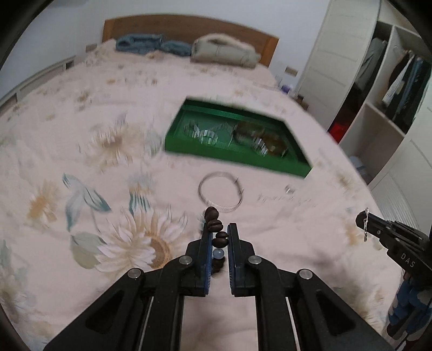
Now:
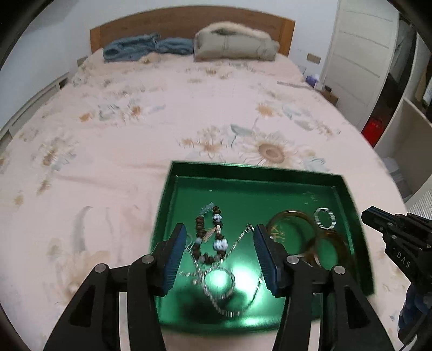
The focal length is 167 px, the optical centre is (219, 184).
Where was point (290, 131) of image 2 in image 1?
[254, 104]
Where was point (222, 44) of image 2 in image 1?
[214, 51]
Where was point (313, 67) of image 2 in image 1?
[290, 78]
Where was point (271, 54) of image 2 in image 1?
[252, 63]
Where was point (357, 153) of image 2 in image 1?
[305, 124]
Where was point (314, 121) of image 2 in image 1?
[273, 104]
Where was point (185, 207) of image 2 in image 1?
[190, 116]
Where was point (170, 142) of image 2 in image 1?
[180, 96]
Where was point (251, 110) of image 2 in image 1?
[229, 92]
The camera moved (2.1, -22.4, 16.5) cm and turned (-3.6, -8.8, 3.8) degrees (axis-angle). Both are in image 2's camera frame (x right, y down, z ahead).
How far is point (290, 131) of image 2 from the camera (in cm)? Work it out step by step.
Match in image 1: (254, 104)
Lens distortion: too large to triangulate
Depth by eye ≈ 37.0 cm
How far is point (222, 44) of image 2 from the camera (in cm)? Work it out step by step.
Match in image 1: (214, 51)
Lens distortion: too large to triangulate
Depth by eye ≈ 70.8 cm
